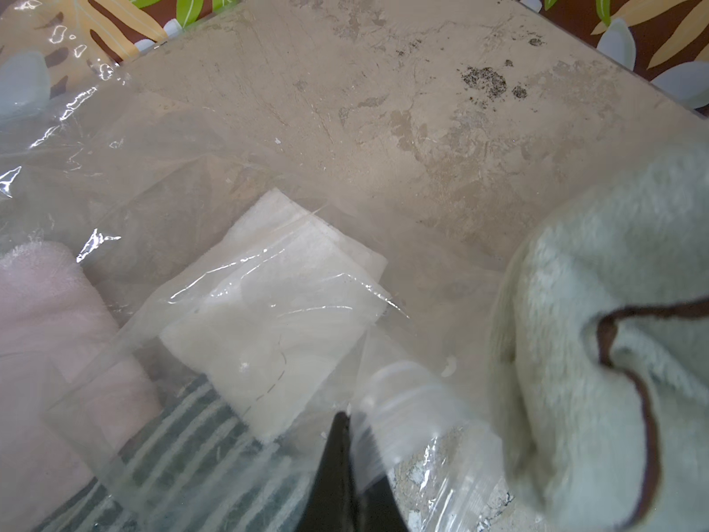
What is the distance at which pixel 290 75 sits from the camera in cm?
38.0

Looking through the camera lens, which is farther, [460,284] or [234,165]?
[234,165]

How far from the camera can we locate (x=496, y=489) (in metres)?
0.24

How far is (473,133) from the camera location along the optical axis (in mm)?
352

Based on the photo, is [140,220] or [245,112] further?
[245,112]

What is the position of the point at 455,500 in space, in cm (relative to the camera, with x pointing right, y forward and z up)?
(7.9, 23.4, -17.0)

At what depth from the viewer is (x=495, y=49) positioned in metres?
0.40

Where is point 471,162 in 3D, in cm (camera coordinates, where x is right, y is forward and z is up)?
(13.3, 33.9, 11.1)

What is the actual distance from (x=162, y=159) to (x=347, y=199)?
214 mm

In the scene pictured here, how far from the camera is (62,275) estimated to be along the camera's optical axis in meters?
0.26

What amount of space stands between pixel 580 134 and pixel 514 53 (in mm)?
141

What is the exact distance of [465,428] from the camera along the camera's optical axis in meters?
0.25

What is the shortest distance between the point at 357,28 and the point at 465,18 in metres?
0.16

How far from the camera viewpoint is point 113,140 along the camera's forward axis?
1.122 feet

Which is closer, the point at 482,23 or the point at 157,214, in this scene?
the point at 157,214

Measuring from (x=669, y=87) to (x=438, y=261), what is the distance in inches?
18.10

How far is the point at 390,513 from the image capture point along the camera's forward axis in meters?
0.06
